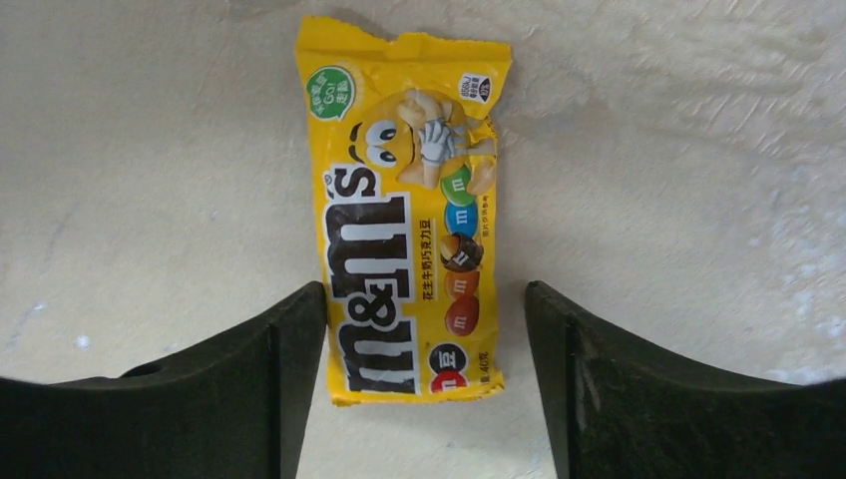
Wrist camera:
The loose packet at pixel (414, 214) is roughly 55 millimetres across.
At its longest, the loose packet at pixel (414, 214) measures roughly 119 millimetres.
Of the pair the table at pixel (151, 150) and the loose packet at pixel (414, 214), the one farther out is the table.
